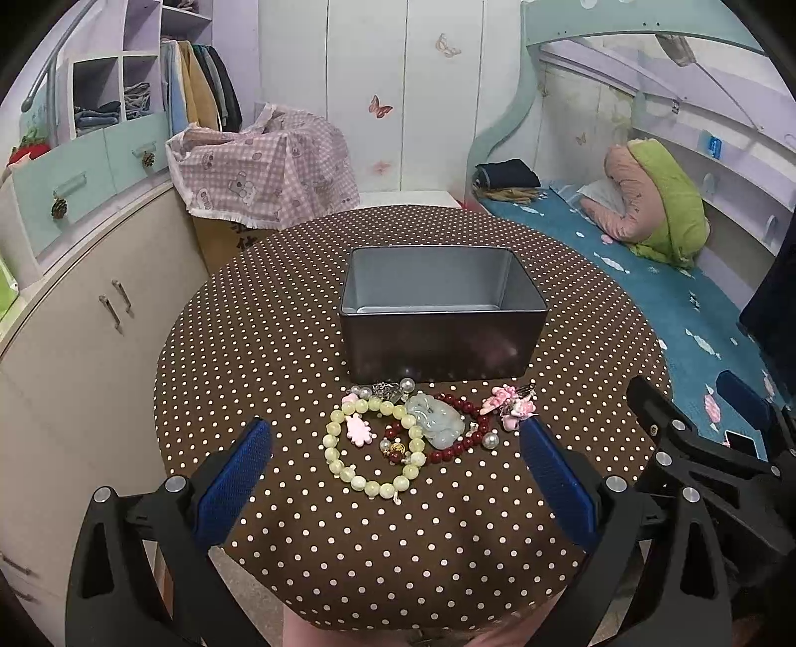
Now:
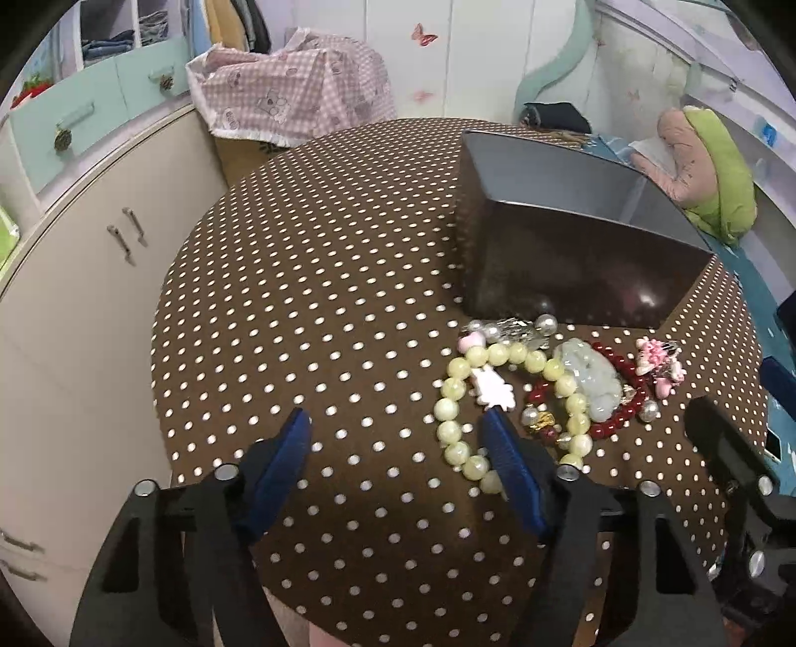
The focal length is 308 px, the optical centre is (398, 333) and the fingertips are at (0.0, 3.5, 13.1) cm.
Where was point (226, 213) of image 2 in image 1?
[202, 307]
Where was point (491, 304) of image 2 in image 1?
[369, 374]
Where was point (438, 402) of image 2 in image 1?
[324, 437]
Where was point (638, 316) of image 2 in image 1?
[501, 369]
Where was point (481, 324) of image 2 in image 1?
[358, 388]
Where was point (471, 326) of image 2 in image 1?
[351, 389]
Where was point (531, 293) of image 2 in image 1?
[404, 363]
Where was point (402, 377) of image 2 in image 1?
[308, 422]
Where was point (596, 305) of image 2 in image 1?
[457, 367]
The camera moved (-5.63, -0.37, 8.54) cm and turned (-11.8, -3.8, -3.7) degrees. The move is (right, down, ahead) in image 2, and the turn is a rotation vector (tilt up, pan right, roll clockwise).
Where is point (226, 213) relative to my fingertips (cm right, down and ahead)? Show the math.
In image 1: (202, 307)
Lens distortion: too large to triangulate
Depth by eye ≈ 23.2 cm
Right of the camera ≈ -15.6 cm
Down from the camera ≈ -10.9 cm
From the fingertips = (right, down, depth) - fingertips = (-15.6, -10.9, 23.2) - (0.0, 3.5, 13.1) = (-15.6, -14.4, 10.1) cm
Between the fingers? no
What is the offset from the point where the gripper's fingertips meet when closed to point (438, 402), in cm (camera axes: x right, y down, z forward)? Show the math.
In image 1: (324, 437)
Lens distortion: too large to triangulate
Depth by eye ≈ 12.4 cm
Right of the camera = (x - centre x) × depth / focal length = (438 - 398) × 12.4 / 308 = 1.6 cm
Down from the camera = (y - centre y) × depth / focal length = (402 - 333) × 12.4 / 308 = 2.8 cm
From the fingertips = (right, down, depth) - fingertips = (1.6, 2.8, 12.4) - (0.0, 3.5, 13.1) = (1.6, -0.7, -0.7) cm
Between the fingers? yes
